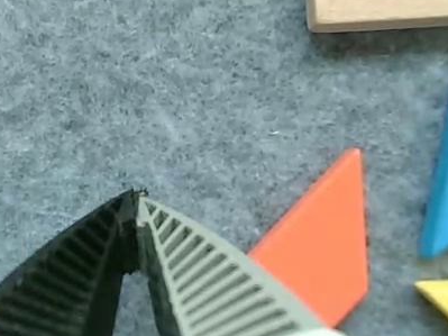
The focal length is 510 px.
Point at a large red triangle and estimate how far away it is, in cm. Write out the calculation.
Pixel: (313, 250)
Edges: (300, 199), (366, 261)
Span in pixels = sqrt((366 - 300)**2 + (261 - 199)**2) = 91 px
Actual span ~ 2.1 cm
Depth = focal length * actual span / span in pixels = 510 * 2.1 / 91 = 11.8 cm
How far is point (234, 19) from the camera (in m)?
0.134
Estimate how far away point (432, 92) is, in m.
0.130
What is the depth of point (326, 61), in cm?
13.2
